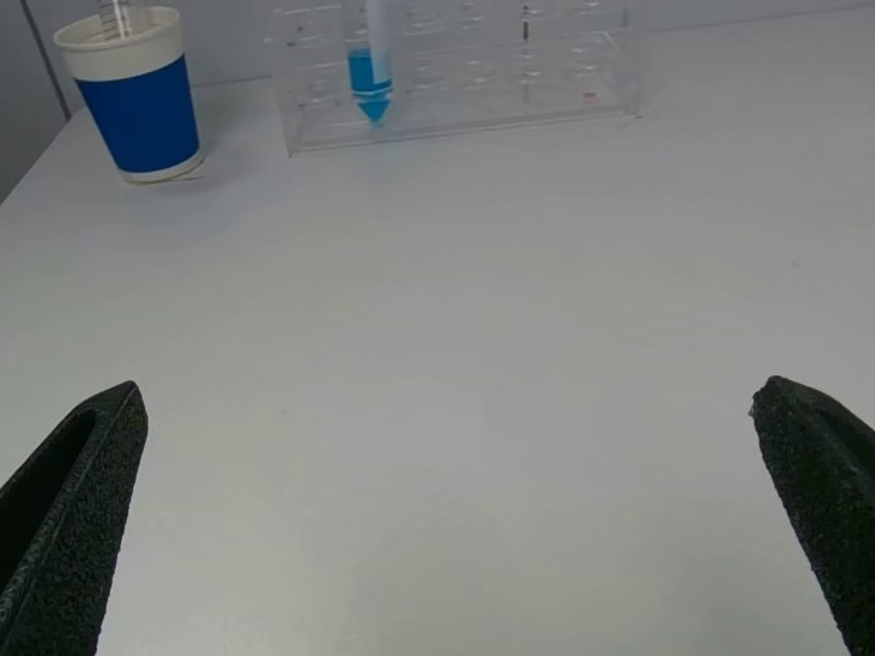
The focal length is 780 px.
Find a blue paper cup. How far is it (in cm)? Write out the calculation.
Location: (126, 67)
Opposite edges: (88, 108), (188, 83)
Span in pixels = √((188 − 88)² + (108 − 83)²) = 103 px
Real span ≈ 6.4 cm
Depth = focal length × real span ÷ span in pixels = 780 × 6.4 ÷ 103 = 48.5 cm
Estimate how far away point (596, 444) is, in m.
0.290
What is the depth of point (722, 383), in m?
0.306
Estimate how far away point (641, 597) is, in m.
0.239
